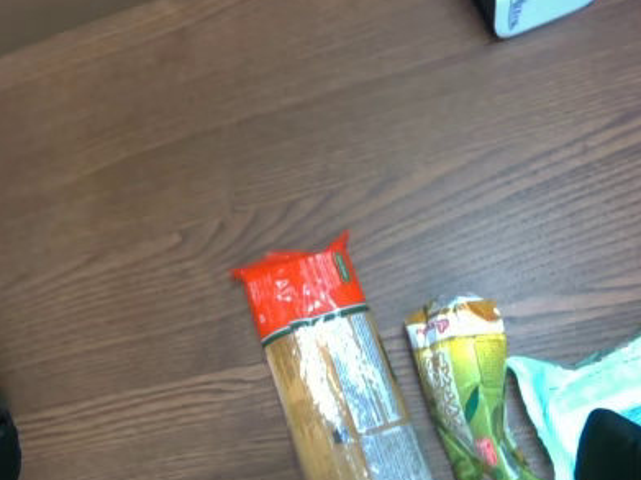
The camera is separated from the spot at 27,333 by 45 centimetres.
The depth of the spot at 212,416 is 40 centimetres.
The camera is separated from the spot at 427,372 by 35 centimetres.
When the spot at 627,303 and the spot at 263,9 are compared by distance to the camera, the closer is the spot at 627,303.
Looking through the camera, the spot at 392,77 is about 46 centimetres away.
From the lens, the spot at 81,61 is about 53 centimetres away.
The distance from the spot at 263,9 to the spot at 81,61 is 19 centimetres.
